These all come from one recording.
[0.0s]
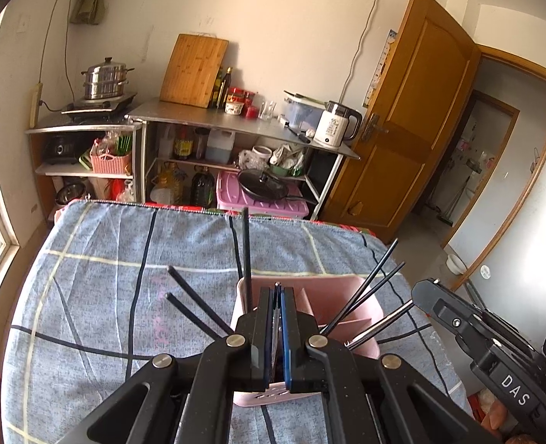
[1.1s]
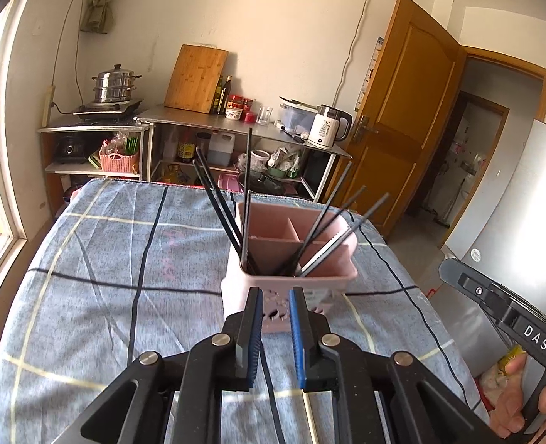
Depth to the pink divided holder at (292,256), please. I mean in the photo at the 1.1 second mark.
About 28.0 centimeters.
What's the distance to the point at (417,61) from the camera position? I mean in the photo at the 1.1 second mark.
About 106.9 centimeters.
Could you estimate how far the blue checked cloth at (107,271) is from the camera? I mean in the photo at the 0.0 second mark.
About 30.1 centimeters.
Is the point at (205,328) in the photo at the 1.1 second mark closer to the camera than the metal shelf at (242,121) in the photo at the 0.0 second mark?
Yes.
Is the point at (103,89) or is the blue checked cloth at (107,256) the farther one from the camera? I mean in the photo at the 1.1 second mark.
The point at (103,89).
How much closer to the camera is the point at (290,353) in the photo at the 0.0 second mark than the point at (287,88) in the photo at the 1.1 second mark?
136.0 centimeters.
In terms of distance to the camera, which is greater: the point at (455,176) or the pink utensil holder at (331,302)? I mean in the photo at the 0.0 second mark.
The point at (455,176).
